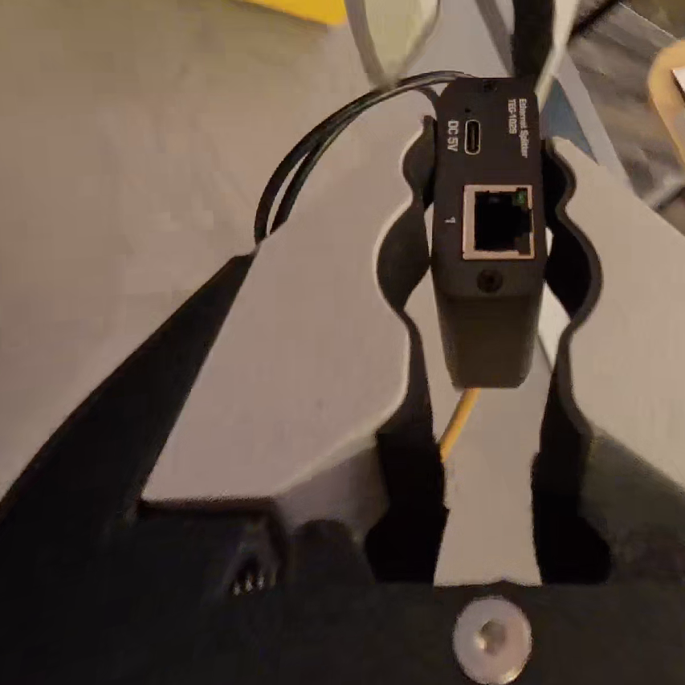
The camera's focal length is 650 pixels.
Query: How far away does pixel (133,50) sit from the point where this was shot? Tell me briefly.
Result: Roughly 14.8 inches.
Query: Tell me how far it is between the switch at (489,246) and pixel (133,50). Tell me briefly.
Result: Close to 13.1 inches.
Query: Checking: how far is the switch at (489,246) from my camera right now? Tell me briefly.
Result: Its depth is about 4.6 inches.
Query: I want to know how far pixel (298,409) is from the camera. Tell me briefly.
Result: Close to 3.1 inches.
